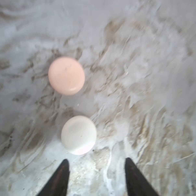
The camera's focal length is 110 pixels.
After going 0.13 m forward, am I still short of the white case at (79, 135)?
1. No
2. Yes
1

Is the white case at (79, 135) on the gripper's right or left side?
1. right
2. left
2

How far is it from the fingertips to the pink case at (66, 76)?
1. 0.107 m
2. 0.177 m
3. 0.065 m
1

